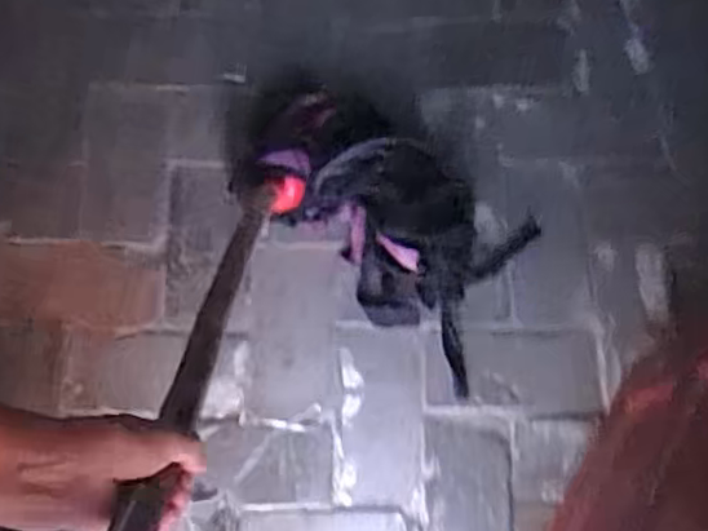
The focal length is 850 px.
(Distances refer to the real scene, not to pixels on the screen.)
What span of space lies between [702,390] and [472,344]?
0.377 m

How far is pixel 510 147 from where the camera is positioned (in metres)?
1.287

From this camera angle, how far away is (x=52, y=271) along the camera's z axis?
1183 millimetres

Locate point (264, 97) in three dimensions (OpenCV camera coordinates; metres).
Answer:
(-0.129, -0.241, 1.235)

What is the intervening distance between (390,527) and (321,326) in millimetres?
278

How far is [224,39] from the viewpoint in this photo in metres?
1.476

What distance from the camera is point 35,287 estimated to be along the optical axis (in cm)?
117.3

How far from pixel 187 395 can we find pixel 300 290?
57.7cm

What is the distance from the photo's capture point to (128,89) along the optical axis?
125.1 centimetres

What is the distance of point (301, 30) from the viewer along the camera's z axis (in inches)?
56.82

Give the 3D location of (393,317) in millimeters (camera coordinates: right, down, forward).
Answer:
(54, 71, 1164)

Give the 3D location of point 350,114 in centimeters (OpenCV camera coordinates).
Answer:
(-0.5, -20.4, 116.4)

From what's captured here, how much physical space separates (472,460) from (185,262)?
0.478 meters

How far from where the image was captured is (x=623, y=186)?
1.275 meters

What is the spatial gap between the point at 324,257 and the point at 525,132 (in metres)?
0.373

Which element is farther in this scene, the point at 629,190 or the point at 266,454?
the point at 629,190

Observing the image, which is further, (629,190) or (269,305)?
(629,190)

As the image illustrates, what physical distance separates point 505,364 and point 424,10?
0.587 m

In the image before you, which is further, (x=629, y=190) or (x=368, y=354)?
(x=629, y=190)

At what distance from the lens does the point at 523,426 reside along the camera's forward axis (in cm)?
113.6

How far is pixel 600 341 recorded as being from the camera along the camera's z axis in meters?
1.183
